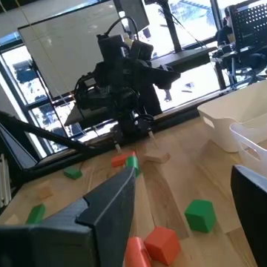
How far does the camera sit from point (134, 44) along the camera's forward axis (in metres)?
0.597

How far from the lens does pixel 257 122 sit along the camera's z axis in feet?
1.456

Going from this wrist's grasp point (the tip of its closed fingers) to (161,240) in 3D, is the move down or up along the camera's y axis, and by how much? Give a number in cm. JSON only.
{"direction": "down", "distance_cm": 11.4}

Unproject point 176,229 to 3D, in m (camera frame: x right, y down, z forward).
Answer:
(0.063, 0.139, 0.342)

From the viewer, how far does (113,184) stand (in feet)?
0.283

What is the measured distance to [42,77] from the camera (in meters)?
3.305

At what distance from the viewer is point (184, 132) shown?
0.668m

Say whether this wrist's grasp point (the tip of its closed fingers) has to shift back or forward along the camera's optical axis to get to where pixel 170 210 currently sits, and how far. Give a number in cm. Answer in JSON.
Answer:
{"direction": "forward", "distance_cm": 27.9}

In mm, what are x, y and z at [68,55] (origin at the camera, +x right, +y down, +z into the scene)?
(-821, -997, 3211)

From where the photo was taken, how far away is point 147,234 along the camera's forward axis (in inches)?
14.05

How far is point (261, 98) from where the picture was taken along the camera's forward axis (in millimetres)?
574

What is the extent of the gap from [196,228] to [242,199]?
0.848 ft

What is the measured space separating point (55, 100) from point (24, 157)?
280.0cm

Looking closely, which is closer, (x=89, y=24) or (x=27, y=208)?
(x=27, y=208)

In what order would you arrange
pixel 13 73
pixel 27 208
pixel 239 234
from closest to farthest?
1. pixel 239 234
2. pixel 27 208
3. pixel 13 73

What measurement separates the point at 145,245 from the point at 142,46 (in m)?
0.457

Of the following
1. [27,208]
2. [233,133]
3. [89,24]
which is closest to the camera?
[233,133]

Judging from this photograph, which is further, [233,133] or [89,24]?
[89,24]

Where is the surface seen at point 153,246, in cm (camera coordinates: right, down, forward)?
(2.6, 14.0, 29.5)

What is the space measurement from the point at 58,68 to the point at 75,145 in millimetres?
2776

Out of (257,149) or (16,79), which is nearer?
(257,149)

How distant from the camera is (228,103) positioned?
57.1cm

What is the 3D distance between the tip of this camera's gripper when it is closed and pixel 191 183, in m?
0.343

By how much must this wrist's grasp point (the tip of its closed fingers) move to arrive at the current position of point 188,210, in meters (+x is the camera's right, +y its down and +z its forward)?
(0.052, 0.087, 0.217)

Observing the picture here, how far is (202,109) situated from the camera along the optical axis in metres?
0.567

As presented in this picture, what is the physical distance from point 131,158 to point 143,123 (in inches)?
7.67

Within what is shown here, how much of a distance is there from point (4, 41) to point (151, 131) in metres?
3.425
